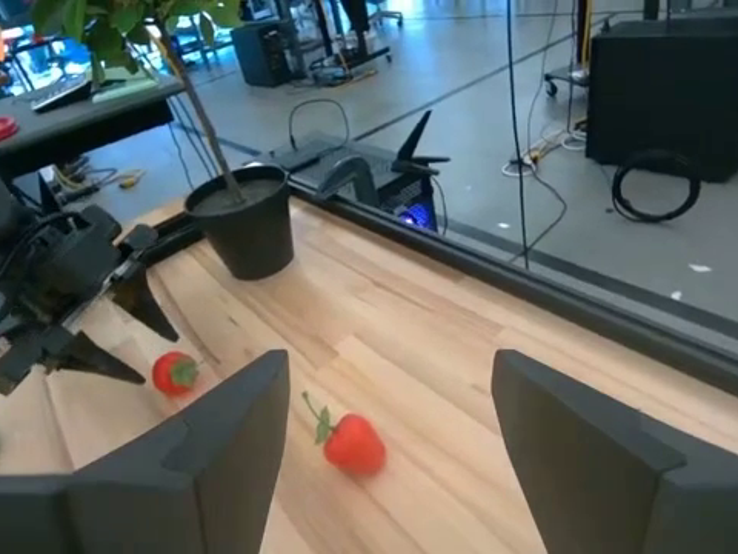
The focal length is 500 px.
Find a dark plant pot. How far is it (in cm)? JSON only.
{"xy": [248, 225], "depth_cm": 52.7}
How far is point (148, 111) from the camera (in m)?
0.917
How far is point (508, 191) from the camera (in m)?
2.340
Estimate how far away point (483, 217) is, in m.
2.211
